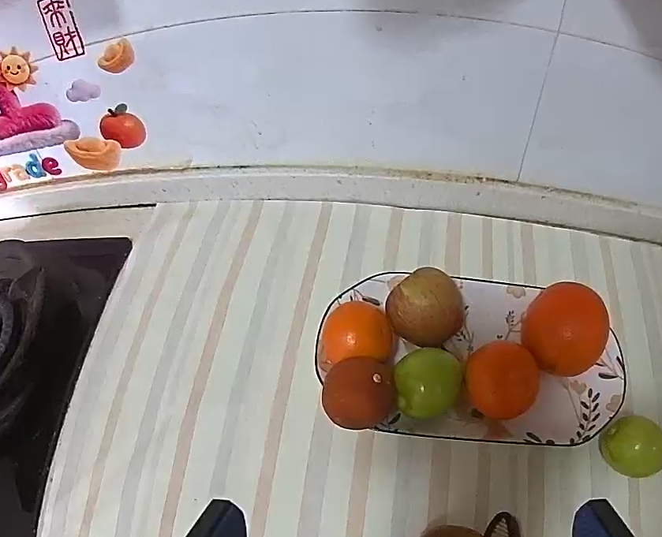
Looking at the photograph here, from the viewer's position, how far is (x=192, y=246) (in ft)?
1.787

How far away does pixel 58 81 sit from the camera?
1.536 feet

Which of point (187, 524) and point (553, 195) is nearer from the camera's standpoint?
point (187, 524)

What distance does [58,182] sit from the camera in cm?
60.1

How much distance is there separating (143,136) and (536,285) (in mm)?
473

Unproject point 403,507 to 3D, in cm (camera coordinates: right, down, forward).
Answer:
(5.5, 18.9, 34.9)

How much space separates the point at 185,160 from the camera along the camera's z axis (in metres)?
0.557

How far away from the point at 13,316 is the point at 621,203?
712mm

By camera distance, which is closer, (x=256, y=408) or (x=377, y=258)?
(x=256, y=408)

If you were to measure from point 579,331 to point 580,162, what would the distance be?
21.1 cm

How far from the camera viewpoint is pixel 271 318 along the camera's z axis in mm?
473

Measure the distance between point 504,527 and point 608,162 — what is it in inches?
15.13

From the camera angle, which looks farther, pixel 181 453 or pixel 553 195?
pixel 553 195

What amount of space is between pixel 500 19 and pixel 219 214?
373 millimetres

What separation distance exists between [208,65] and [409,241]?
28.4cm

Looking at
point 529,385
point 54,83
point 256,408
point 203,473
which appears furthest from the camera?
point 54,83

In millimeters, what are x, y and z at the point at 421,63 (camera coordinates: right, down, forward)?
(75, -193, 416)

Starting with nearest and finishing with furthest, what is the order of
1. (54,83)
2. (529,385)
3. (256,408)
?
(529,385) → (256,408) → (54,83)

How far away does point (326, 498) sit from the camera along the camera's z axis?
1.183 ft

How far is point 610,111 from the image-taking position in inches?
15.84

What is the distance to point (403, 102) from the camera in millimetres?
456

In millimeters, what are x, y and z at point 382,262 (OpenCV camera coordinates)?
(53, -7, 503)

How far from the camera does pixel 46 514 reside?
1.204 ft
